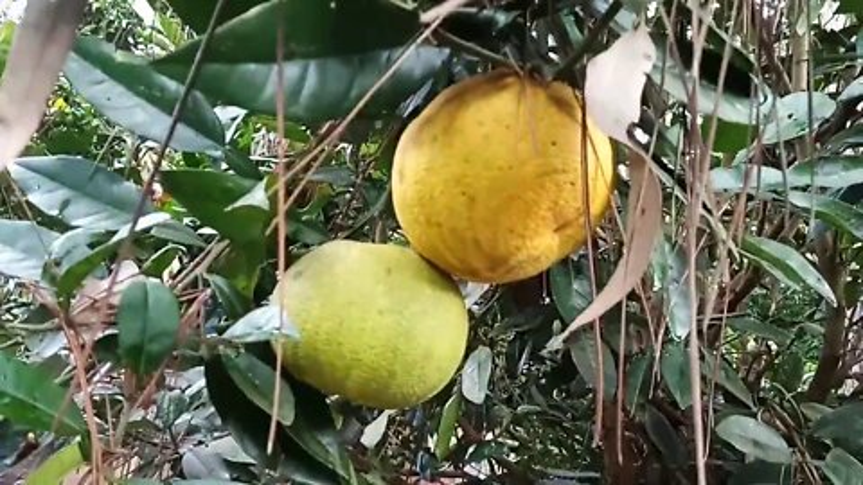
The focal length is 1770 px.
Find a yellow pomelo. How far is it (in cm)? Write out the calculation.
Location: (500, 176)
Endpoints: (400, 223), (599, 132)
Apparent size = √((599 - 400)² + (223 - 132)²) = 219 px
True size ≈ 10.1 cm
Depth = focal length × true size / apparent size = 1770 × 10.1 / 219 = 81.6 cm
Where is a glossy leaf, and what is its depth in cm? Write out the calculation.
Location: (320, 83)
Endpoints: (162, 72), (439, 69)
Apparent size = √((439 - 162)² + (72 - 69)²) = 277 px
True size ≈ 12.8 cm
Depth = focal length × true size / apparent size = 1770 × 12.8 / 277 = 81.8 cm
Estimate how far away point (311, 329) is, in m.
0.866
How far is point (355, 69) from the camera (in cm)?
82.2
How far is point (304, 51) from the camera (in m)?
0.806
